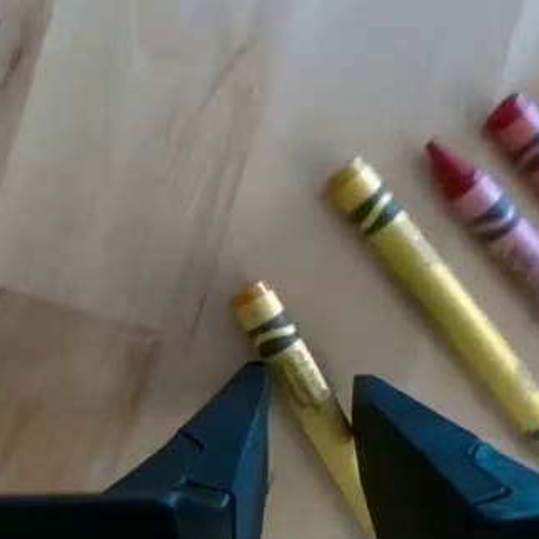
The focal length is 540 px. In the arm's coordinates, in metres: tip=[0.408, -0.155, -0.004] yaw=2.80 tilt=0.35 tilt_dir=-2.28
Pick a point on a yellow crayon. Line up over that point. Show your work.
Yellow crayon: at (294, 371)
Going straight down, the gripper lands at: (319, 390)
Offset right in the image ≈ -0.005 m
Offset up in the image ≈ 0.003 m
Image right, in the arm's axes = (cos(yaw), sin(yaw)) = (cos(2.80), sin(2.80)) = (-0.942, 0.335)
Image up, in the arm's axes = (-sin(yaw), cos(yaw)) = (-0.335, -0.942)
Move = offset right * image right + offset up * image up = -0.005 * (-0.942, 0.335) + 0.003 * (-0.335, -0.942) = (0.004, -0.005) m
Goal = tip + move = (0.408, -0.155) + (0.004, -0.005) = (0.412, -0.160) m
Length of the move = sqrt(0.004^2 + (-0.005)^2) = 0.006 m
Lined up before moving (within 0.02 m)? 0.006 < 0.02, so yes
